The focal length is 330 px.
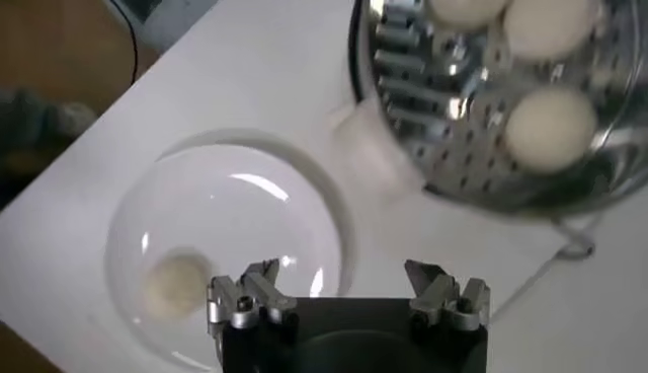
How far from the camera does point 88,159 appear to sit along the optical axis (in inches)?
17.24

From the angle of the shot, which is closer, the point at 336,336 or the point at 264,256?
the point at 336,336

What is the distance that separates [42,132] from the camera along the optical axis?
100.9 centimetres

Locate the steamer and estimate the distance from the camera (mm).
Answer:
[476, 162], 332 mm

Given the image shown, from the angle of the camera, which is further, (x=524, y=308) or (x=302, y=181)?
(x=524, y=308)

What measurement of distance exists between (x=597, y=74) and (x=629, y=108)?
0.05m

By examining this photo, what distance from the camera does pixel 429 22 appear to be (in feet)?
1.02

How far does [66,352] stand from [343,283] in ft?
1.31

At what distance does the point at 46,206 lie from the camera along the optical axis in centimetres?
43.9

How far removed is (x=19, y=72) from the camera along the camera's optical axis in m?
1.10

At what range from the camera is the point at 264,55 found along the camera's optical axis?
1.451 feet

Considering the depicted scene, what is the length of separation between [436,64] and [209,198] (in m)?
0.32

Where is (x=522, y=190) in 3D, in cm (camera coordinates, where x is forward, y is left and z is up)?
(33.3, -19.7, -0.2)

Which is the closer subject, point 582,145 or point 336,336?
point 336,336

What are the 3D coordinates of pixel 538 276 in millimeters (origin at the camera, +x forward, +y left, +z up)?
(505, -323, -135)

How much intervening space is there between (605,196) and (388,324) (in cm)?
26.2

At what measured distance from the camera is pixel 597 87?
33.3cm

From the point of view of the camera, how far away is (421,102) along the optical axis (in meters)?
0.32
